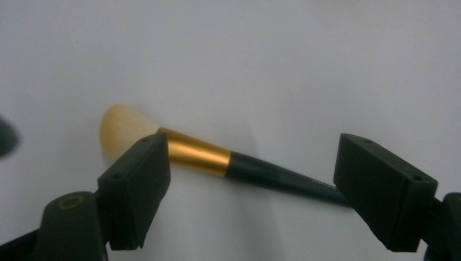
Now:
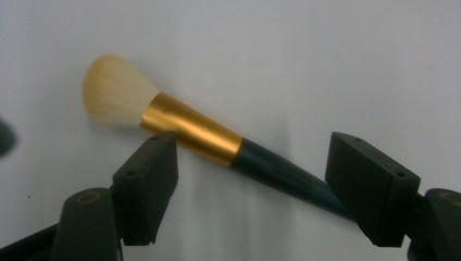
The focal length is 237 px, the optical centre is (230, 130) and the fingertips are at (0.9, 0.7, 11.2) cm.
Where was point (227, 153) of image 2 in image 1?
[221, 165]
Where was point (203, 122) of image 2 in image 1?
[198, 144]
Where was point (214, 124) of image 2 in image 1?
[207, 144]
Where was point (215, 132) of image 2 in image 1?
[209, 150]
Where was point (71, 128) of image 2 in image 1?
[89, 167]
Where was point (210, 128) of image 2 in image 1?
[204, 148]
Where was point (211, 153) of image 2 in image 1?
[207, 168]
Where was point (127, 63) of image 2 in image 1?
[132, 109]
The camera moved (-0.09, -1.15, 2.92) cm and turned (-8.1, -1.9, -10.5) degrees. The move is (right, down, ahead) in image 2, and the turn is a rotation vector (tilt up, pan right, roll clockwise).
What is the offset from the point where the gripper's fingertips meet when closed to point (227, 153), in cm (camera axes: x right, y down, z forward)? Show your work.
Match in image 1: (221, 165)
Lens distortion: small
With the camera's turn undone = (221, 165) rotated by (8.1, 1.9, 10.5) degrees = (226, 130)
Parallax in y = 130 - 153 = -23 px
Pixels from centre = 130 - 130 = 0 px
Depth = (focal length * move down - pixels from centre * move ahead) / parallax = (237 * (-1.15) - 0 * 2.92) / (-23) = (-272.55 - 0) / (-23) = -272.55 / (-23) = 11.8 cm
Right of the camera = (x - centre x) * depth / focal length = (227 - 230) * 11.8 / 237 = -0.1 cm
Down from the camera = (y - centre y) * depth / focal length = (153 - 130) * 11.8 / 237 = 1.1 cm
From the fingertips = (right, down, depth) - fingertips = (-0.1, 1.1, 11.8) - (0.9, 0.7, 11.2) = (-1.0, 0.4, 0.6) cm
If I closed now, would that point be between the fingertips? yes
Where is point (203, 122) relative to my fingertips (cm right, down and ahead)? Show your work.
Match in image 1: (198, 144)
Lens distortion: small
With the camera's turn undone = (198, 144) rotated by (8.1, 1.9, 10.5) degrees = (207, 105)
Parallax in y = 105 - 122 = -17 px
Pixels from centre = 105 - 130 = -25 px
Depth = (focal length * move down - pixels from centre * move ahead) / parallax = (237 * (-1.15) - (-25) * 2.92) / (-17) = (-272.55 - (-73)) / (-17) = -199.55 / (-17) = 11.7 cm
Right of the camera = (x - centre x) * depth / focal length = (203 - 230) * 11.7 / 237 = -1.3 cm
Down from the camera = (y - centre y) * depth / focal length = (122 - 130) * 11.7 / 237 = -0.4 cm
From the fingertips = (right, down, depth) - fingertips = (-1.3, -0.4, 11.7) - (0.9, 0.7, 11.2) = (-2.2, -1.1, 0.5) cm
If I closed now, would that point be between the fingertips? maybe
